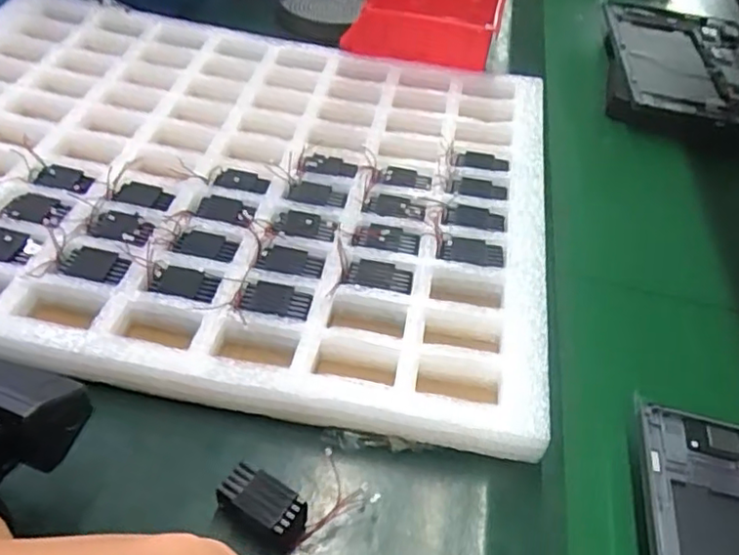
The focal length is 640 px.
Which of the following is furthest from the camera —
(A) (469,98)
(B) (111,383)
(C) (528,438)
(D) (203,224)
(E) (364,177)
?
(A) (469,98)

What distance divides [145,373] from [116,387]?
0.023m

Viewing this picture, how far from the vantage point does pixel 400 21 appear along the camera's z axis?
0.543m

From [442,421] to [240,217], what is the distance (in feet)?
0.616

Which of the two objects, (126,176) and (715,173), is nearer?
(126,176)

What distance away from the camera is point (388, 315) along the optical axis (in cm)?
36.6

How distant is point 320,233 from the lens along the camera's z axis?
0.395 m

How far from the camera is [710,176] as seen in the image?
689 mm

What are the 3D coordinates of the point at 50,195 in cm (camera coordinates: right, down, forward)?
(-20.2, -5.2, 40.6)

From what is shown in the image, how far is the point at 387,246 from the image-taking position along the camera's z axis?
0.393m

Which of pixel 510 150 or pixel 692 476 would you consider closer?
pixel 692 476

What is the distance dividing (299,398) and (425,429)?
64 millimetres

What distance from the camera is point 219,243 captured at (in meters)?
0.395

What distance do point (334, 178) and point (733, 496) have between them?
0.300 metres

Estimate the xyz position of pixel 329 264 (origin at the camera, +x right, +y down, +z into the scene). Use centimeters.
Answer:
(-2.4, -0.8, 38.1)

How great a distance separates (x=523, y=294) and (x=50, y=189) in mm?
303

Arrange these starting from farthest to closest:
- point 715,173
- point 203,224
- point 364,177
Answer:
point 715,173 → point 364,177 → point 203,224

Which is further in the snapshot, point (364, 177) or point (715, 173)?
point (715, 173)

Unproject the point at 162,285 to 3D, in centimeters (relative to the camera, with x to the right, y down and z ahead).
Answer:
(-11.6, 0.5, 35.7)

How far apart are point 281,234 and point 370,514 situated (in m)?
0.174

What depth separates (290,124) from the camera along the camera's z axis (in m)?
0.498

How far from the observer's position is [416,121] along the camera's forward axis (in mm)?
507

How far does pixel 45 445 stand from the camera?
248 mm
